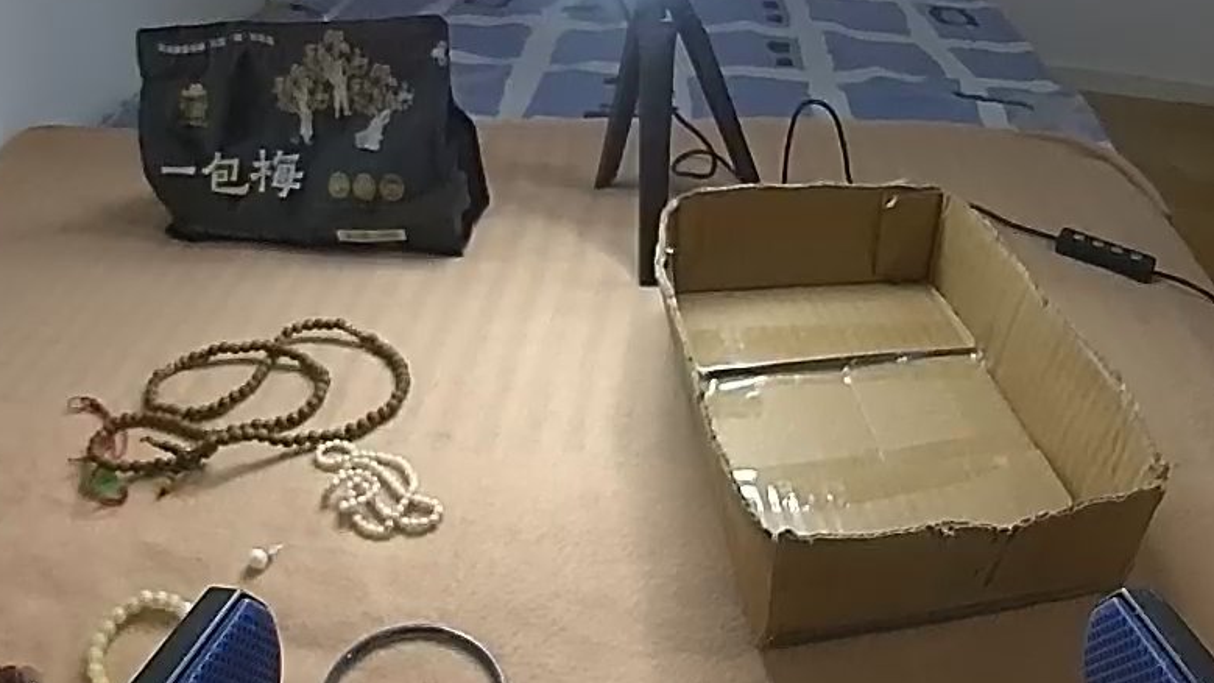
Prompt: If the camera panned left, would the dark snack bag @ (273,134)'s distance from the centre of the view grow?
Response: No

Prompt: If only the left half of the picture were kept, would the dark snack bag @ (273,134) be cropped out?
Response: No

